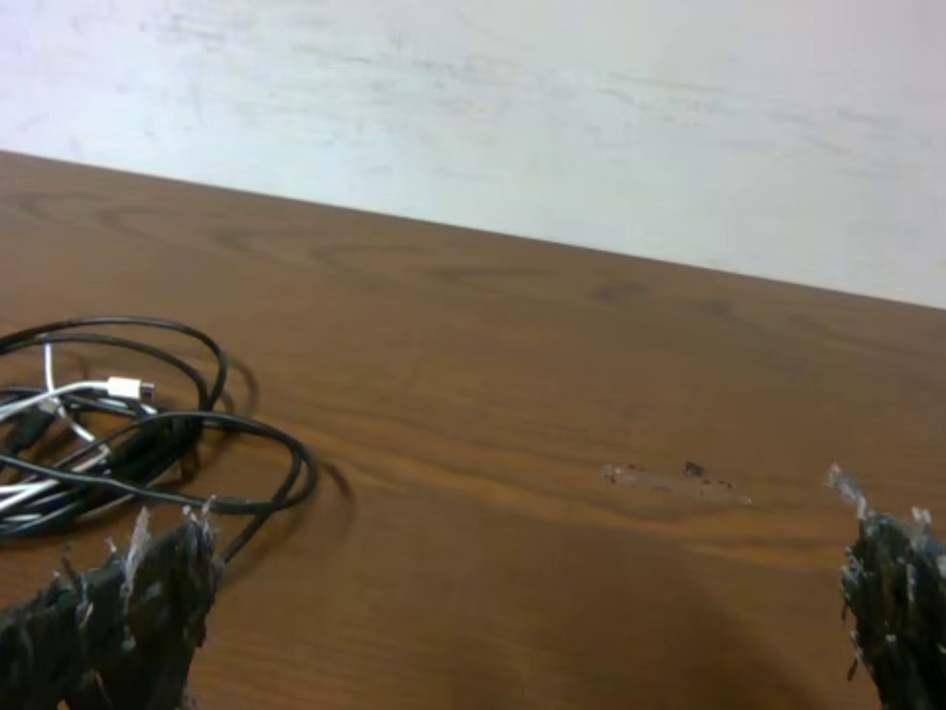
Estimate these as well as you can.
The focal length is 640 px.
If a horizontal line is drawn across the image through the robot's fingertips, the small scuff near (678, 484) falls above it.
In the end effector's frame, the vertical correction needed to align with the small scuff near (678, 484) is 14.1 cm down.
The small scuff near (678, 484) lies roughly 27.5 cm from the fingertips.
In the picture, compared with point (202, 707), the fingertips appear higher.
